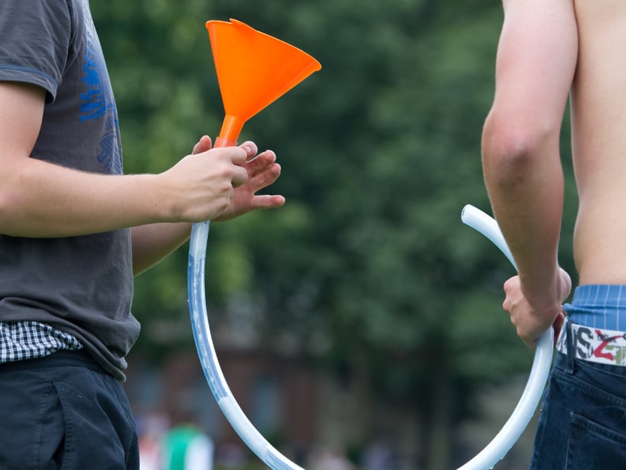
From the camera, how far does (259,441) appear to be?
227 inches

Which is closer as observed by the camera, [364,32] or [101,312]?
[101,312]

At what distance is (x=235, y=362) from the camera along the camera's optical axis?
58595 millimetres

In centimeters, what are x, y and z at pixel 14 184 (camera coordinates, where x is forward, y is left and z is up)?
(432, 65, 11)

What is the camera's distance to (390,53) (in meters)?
41.2

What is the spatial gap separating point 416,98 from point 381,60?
1.98 metres

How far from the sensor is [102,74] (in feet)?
16.2

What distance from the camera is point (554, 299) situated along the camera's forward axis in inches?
192

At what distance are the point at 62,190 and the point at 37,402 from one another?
49 cm

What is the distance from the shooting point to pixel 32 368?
4.56 meters

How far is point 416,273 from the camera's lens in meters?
40.2

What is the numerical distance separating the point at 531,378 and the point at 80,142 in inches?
67.0

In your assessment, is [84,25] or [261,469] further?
[261,469]

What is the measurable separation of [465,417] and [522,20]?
153 feet

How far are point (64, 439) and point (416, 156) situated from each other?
34.5m

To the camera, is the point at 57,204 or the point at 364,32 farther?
the point at 364,32

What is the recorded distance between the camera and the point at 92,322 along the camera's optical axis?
4.73 m

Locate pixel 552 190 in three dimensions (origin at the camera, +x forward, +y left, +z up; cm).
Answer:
(433, -52, 10)

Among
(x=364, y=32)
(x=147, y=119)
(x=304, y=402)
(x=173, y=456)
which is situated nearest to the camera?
(x=173, y=456)

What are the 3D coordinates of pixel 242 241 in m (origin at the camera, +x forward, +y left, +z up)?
(36.00, 1.28, -0.11)

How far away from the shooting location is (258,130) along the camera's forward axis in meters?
39.0

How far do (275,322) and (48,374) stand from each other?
1720 inches

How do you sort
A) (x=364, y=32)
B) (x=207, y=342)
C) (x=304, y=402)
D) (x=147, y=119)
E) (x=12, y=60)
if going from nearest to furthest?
(x=12, y=60) < (x=207, y=342) < (x=147, y=119) < (x=364, y=32) < (x=304, y=402)
